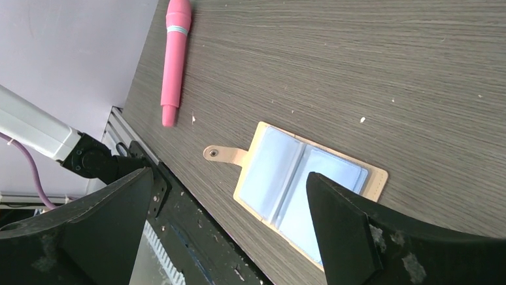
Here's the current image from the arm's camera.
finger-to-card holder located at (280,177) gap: 158 mm.
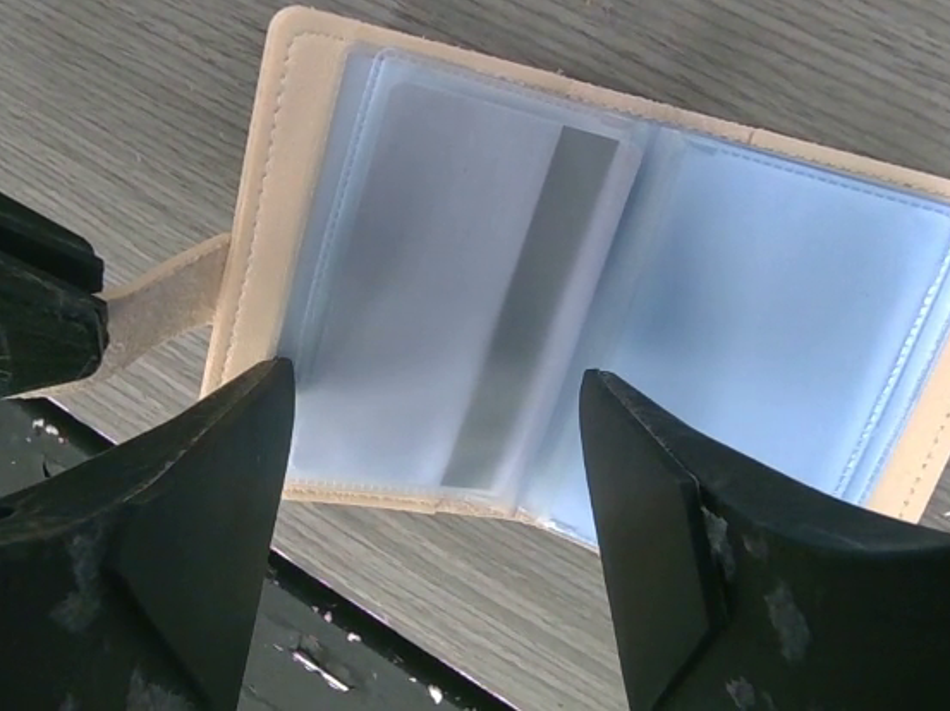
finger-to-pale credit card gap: 26 mm.
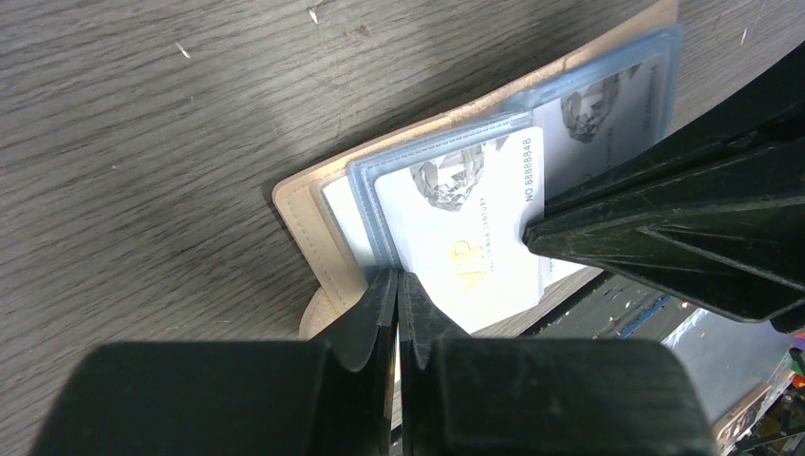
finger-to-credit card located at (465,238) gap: 30 mm.
